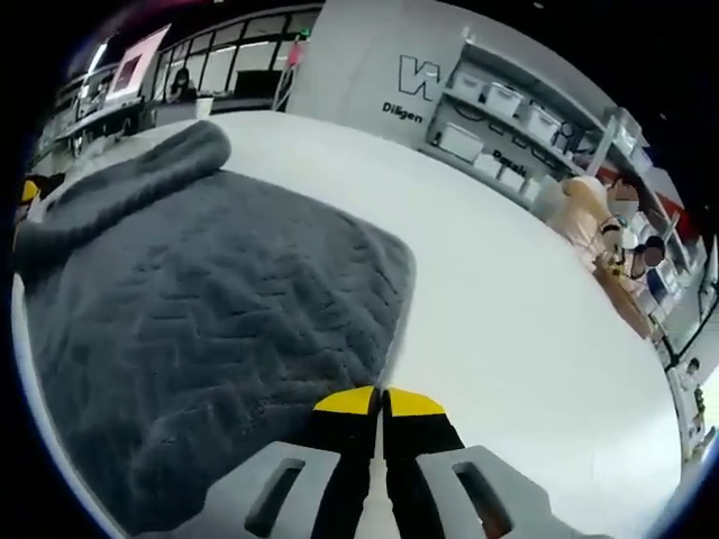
How far apart are the spot at pixel (254, 101) and the spot at pixel (520, 221) in real space, point to point, in millimeters? Return JSON.
Answer:
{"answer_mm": 2782}
How far apart are the spot at pixel (285, 316) and the spot at pixel (460, 380) in real space, point to point, in millimeters? Return JSON.
Answer:
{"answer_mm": 119}
How far apart are the spot at pixel (360, 168) and the spot at pixel (521, 224) in real space, point to point, in millimeters? Return JSON.
Answer:
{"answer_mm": 471}
what depth is the spot at pixel (254, 101) at
[millimeters] Return JSON.
Answer:
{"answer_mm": 1828}
Looking at this photo, what's the depth of the spot at pixel (460, 380), in millimeters? Return JSON.
Answer:
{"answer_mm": 141}
How much distance separates the camera from the spot at pixel (360, 168), in millimeters? Return JSON.
Answer:
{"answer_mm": 409}
How much distance separates the camera from the spot at pixel (546, 341), in millimeters? Return JSON.
Answer:
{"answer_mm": 203}
